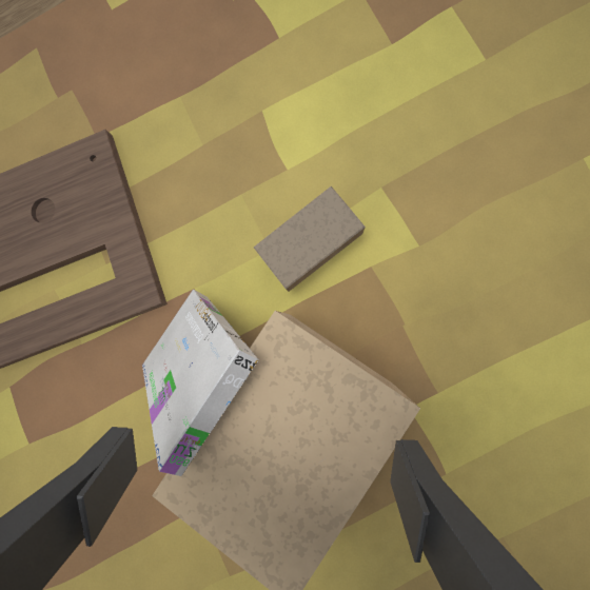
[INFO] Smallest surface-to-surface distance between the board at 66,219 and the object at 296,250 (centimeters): 6.8
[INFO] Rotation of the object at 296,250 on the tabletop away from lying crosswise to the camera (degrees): 38
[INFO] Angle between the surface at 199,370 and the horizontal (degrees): 51
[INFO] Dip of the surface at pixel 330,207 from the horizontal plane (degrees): 0
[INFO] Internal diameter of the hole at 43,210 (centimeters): 1.7
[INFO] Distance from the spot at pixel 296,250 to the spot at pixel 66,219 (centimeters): 15.6
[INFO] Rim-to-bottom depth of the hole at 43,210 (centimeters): 0.4
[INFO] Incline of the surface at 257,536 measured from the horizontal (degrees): 0
